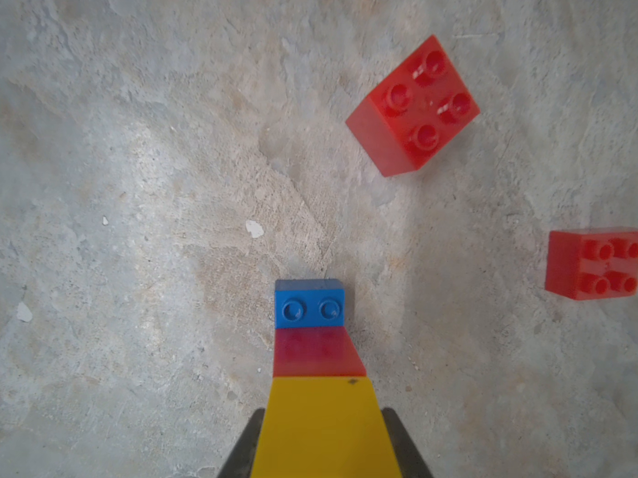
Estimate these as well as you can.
Q: Next: the surface at x=630, y=436 or the surface at x=330, y=177, which is closer to the camera?
A: The surface at x=330, y=177.
Q: Compute the depth of the surface at x=526, y=456 in camera coordinates. (in mm)
A: About 171 mm.
Q: For this photo, is the surface at x=610, y=457 or the surface at x=509, y=22 closer to the camera?
A: The surface at x=509, y=22.
Q: Let me know whether the surface at x=153, y=122 is farther from the camera than 60 mm. Yes or no?
A: Yes.
Q: Report the depth value at the surface at x=95, y=318. (in mm)
A: About 136 mm.
Q: From the surface at x=330, y=177, how far is the surface at x=153, y=122 (mm)?
A: About 76 mm.
Q: Please determine how far apart the surface at x=630, y=436 and the surface at x=610, y=457 are. (in mm)
A: About 16 mm.
